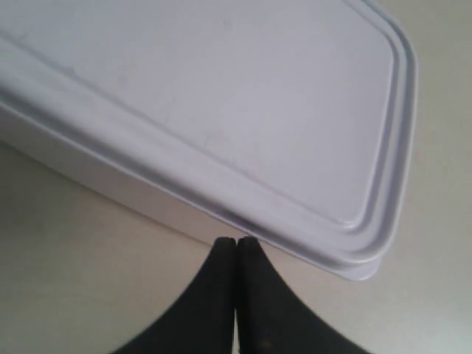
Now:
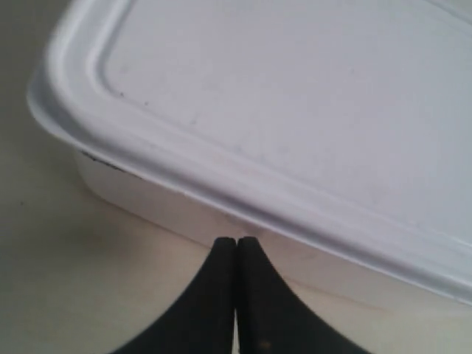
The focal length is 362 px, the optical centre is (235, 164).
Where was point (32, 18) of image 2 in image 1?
out of view
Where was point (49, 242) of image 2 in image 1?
out of view
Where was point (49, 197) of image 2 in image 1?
out of view
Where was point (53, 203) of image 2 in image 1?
out of view
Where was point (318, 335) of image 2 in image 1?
on the gripper
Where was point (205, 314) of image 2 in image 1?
on the gripper
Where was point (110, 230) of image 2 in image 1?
out of view
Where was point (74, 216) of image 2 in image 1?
out of view
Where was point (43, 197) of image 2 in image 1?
out of view
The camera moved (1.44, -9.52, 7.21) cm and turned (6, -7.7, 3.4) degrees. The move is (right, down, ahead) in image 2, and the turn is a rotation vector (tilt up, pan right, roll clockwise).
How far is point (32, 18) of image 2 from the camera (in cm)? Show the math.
Same point in image 1: out of view, so can't triangulate
Estimated depth ≈ 17.4 cm
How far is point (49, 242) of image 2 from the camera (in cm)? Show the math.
Same point in image 1: out of view, so can't triangulate
Estimated depth ≈ 13.5 cm
